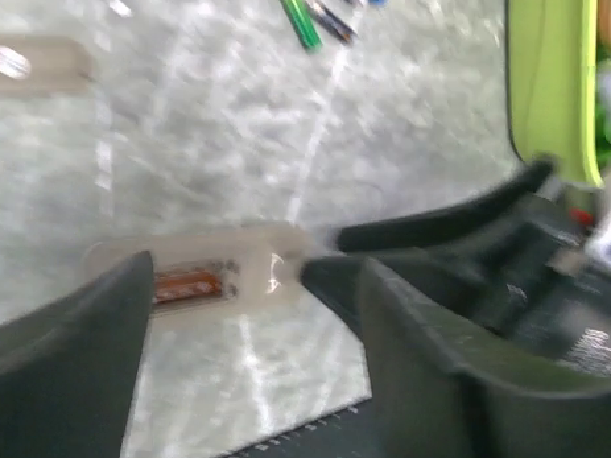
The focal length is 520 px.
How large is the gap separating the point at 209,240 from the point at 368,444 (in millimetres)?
222

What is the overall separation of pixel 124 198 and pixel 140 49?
7.5cm

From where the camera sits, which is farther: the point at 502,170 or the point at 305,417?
the point at 502,170

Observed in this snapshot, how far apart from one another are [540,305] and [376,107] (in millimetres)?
199

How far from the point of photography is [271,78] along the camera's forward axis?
11.83 inches

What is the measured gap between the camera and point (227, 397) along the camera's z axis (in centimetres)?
31.6

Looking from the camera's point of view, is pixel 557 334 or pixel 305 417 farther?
pixel 305 417

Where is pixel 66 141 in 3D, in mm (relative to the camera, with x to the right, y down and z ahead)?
(-111, -41, 233)

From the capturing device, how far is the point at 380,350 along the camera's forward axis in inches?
4.63

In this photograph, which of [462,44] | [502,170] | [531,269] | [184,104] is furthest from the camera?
[502,170]

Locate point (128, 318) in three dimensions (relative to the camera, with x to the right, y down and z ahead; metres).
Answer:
(-0.042, 0.021, 0.120)

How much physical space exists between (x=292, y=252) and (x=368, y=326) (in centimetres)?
20.3

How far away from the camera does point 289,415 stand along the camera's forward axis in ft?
1.153

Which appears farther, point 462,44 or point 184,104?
point 462,44

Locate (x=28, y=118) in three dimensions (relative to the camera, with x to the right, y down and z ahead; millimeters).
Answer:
(-123, -49, 220)

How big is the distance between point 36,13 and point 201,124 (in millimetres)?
94

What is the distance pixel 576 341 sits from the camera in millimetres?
210

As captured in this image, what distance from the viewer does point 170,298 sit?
28.0 cm

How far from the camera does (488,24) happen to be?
1.418 ft

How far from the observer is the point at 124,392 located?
0.390 ft

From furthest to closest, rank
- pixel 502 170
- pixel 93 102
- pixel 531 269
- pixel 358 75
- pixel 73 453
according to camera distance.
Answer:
pixel 502 170 > pixel 358 75 > pixel 93 102 > pixel 531 269 > pixel 73 453

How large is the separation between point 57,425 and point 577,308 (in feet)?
0.630

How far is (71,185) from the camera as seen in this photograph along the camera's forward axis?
0.237m
